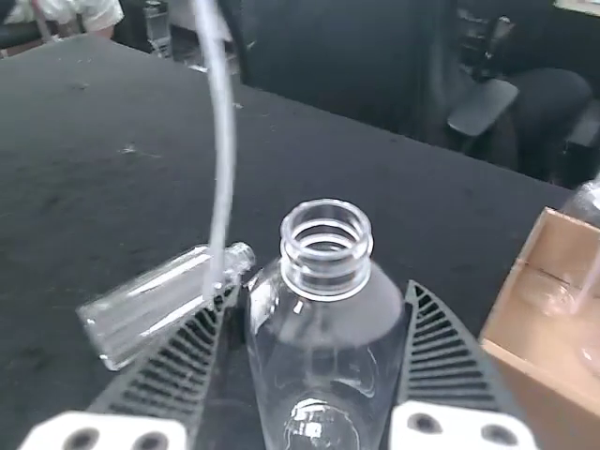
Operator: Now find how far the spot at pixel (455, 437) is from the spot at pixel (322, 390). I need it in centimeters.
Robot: ~4.9 cm
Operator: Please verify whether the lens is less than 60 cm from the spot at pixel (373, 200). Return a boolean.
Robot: True
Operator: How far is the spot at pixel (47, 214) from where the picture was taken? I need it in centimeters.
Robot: ~32.9 cm
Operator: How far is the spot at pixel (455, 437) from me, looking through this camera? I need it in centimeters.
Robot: ~7.0 cm
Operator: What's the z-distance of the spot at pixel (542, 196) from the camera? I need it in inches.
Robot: ~14.9 in
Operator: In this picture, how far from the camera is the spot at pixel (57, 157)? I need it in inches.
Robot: ~14.9 in
